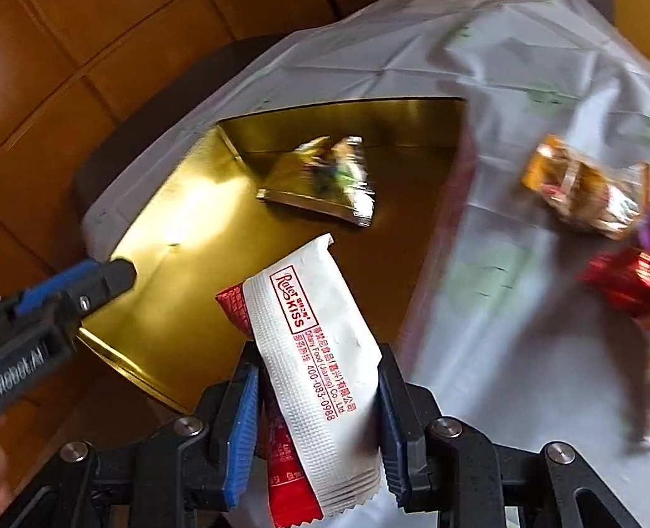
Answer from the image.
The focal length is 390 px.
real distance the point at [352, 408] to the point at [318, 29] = 73.4 cm
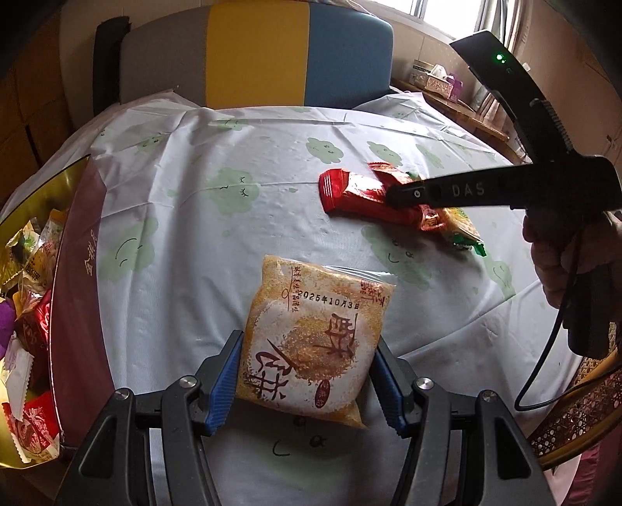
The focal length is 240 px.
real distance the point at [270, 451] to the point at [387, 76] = 115.9 cm
